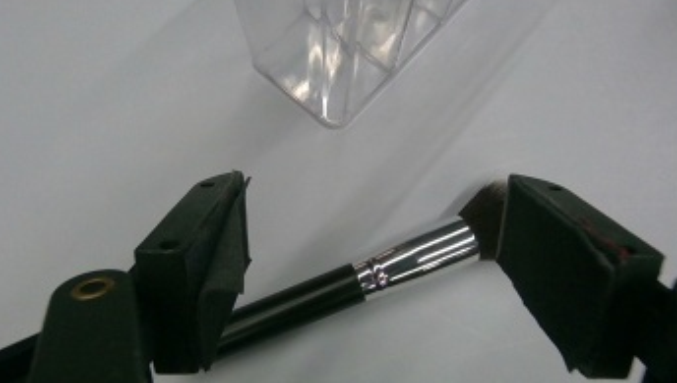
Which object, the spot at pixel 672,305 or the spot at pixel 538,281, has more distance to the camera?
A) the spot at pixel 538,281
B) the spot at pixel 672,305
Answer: A
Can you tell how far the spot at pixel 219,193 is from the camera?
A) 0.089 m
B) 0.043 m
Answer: A
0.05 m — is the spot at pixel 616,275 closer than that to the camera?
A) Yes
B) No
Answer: B
